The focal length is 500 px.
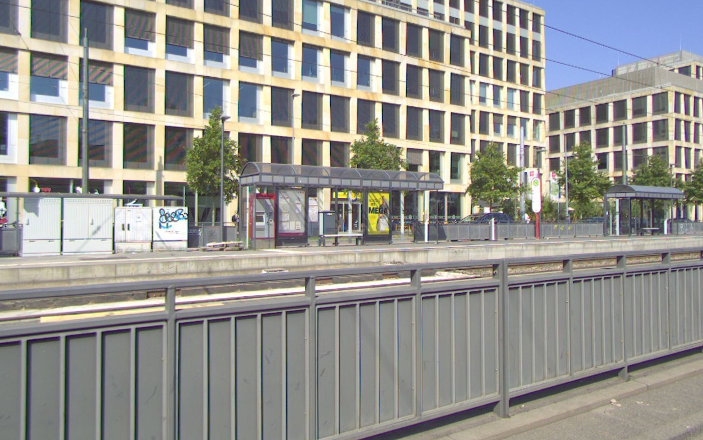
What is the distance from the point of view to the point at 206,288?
10.6 meters

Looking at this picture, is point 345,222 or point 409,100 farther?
point 409,100

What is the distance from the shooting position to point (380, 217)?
21673 millimetres

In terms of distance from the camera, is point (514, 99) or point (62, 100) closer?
point (62, 100)

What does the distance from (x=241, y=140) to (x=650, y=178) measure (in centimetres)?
4519

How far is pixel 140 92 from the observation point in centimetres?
3301

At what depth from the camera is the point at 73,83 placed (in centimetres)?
3043

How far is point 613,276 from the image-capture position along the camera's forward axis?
9452mm

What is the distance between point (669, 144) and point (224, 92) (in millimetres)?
65888

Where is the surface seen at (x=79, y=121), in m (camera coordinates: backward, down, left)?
(-26.39, -5.18, 14.87)

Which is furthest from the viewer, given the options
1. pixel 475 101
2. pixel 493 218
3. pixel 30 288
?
pixel 475 101

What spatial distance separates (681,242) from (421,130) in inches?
946

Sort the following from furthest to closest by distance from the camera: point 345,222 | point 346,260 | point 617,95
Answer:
point 617,95
point 345,222
point 346,260

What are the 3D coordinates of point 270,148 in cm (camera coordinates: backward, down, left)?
(-3837, -531, 630)

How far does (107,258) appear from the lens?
12044mm

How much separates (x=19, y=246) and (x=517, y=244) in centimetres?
1737

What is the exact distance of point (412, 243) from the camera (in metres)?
19.2

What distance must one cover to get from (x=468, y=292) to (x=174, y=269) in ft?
25.9

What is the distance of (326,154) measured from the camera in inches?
1624

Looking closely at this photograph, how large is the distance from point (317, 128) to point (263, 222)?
23864 millimetres

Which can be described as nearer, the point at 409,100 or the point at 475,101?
the point at 409,100

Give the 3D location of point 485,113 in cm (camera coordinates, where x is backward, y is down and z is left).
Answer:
(-6866, -1384, -1794)

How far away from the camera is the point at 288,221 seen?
19235 mm
